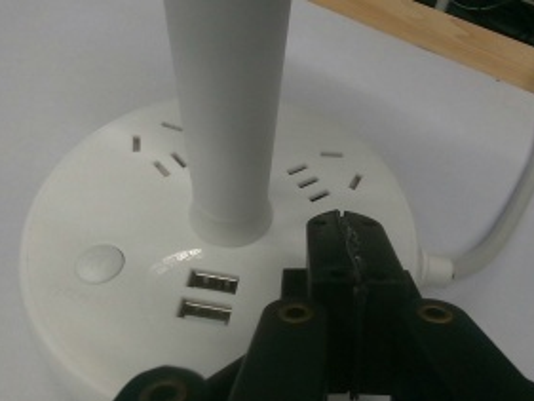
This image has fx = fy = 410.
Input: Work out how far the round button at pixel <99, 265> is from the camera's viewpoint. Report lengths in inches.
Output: Roughly 4.3 in
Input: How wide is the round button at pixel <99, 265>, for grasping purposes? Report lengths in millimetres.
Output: Roughly 12 mm
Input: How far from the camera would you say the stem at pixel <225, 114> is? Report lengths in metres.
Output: Roughly 0.084 m
